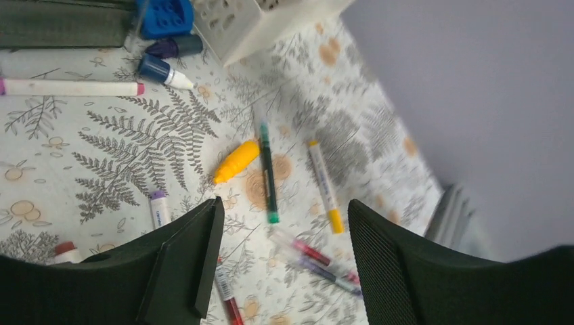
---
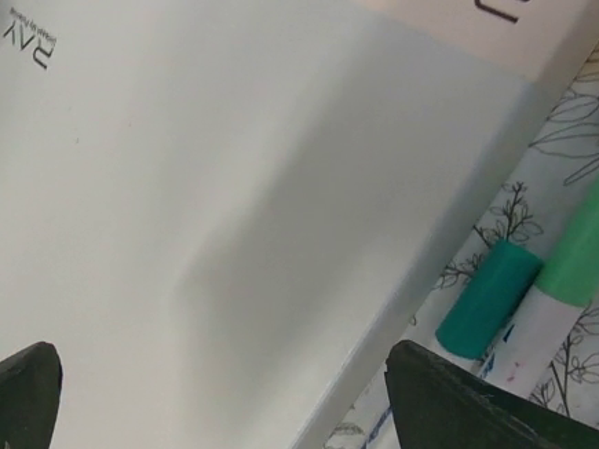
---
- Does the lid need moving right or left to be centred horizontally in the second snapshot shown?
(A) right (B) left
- B
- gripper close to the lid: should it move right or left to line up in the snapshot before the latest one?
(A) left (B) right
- A
